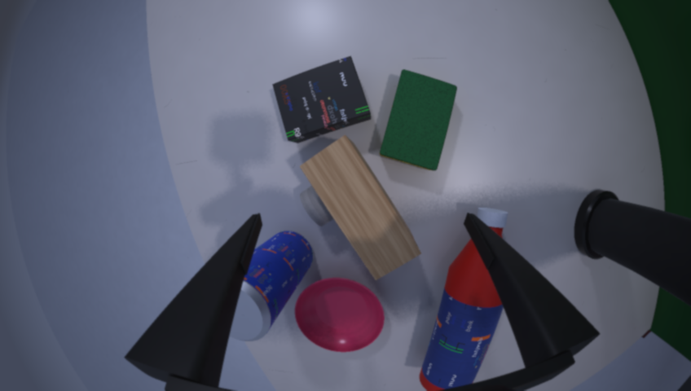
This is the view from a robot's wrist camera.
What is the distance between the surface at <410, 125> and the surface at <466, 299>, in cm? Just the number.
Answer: 17
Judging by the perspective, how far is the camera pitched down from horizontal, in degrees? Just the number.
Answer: 81
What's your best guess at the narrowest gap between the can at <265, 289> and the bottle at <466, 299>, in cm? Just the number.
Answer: 14
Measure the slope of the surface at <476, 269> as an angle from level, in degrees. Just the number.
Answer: 44
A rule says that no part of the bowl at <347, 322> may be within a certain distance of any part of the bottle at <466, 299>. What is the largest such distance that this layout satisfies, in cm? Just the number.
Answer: 6
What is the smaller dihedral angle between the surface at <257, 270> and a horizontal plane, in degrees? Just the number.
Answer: 90
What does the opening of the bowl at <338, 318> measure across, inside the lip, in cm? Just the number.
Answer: 9
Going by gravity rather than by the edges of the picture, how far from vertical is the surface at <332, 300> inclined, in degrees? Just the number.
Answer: 90
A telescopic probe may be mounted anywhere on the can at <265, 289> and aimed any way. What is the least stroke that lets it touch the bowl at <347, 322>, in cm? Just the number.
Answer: 1
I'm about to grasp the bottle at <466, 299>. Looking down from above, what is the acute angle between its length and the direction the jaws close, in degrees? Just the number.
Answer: 85
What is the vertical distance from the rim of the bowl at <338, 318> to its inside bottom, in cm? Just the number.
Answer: 2
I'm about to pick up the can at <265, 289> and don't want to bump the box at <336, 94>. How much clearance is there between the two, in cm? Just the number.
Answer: 9
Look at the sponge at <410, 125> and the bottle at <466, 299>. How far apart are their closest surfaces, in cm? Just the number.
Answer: 6
